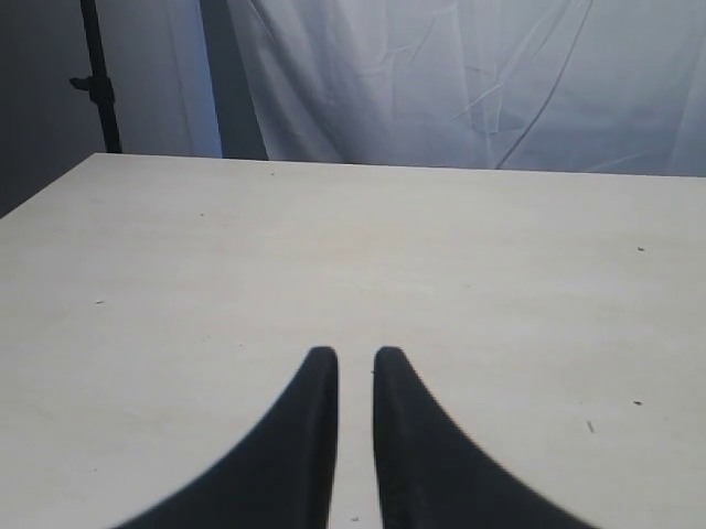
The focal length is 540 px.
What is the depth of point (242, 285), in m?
0.46
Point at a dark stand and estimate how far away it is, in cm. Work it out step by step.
Pixel: (99, 76)
Endpoints: (71, 82), (106, 75)
Apparent span = √((106 − 71)² + (82 − 75)²) = 36 px
Actual span ≈ 4.6 cm
Distance from the camera = focal length × actual span / apparent span = 540 × 4.6 / 36 = 69.0 cm
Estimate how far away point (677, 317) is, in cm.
42.6
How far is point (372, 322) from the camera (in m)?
0.42
